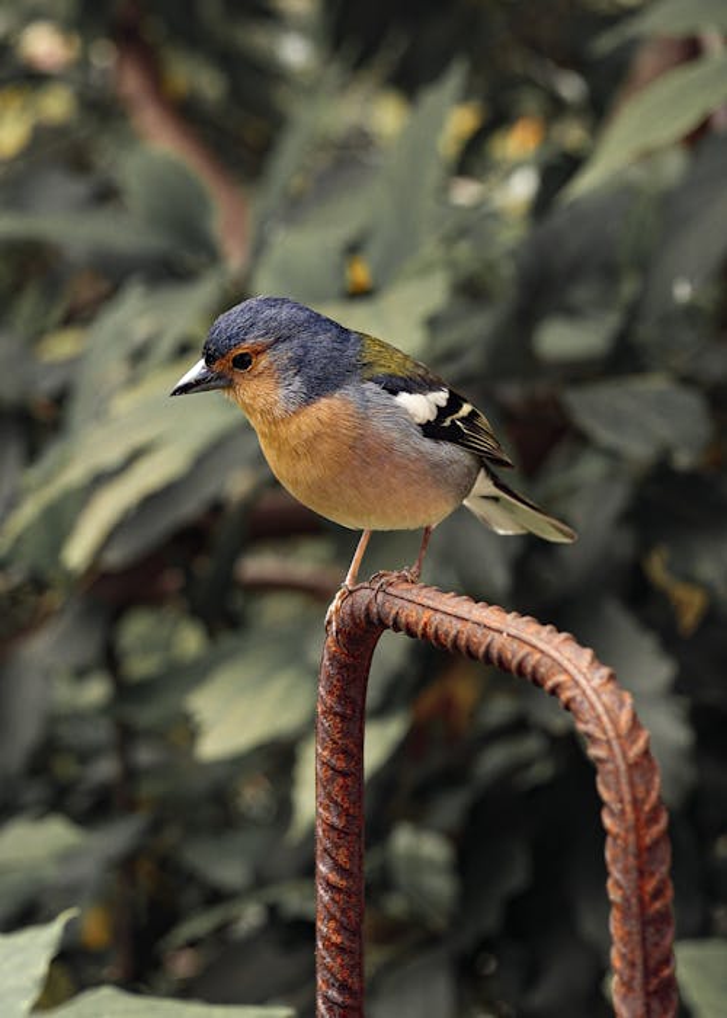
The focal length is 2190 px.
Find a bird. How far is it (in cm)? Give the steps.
Pixel: (359, 428)
Endpoints: (211, 332), (569, 541)
Size in pixels = sqrt((569 - 211)**2 + (541 - 332)**2) = 415 px
True size ~ 12.0 cm
Depth = focal length * true size / size in pixels = 2190 * 12.0 / 415 = 63.3 cm
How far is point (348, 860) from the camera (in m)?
0.569
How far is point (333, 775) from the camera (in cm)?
56.9
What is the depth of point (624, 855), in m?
0.473
